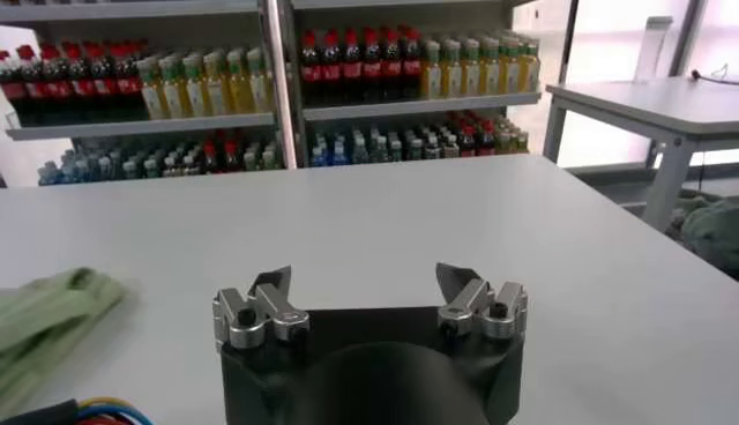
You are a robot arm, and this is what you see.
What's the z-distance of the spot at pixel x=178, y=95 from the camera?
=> In camera coordinates, the spot at pixel x=178, y=95 has a depth of 4 feet.
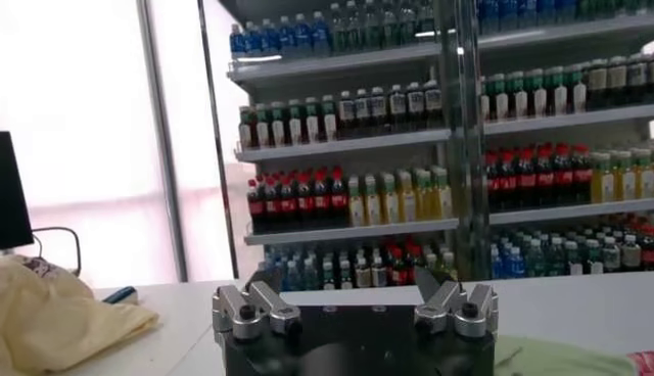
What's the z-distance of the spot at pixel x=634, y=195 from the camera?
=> In camera coordinates, the spot at pixel x=634, y=195 has a depth of 4 feet.
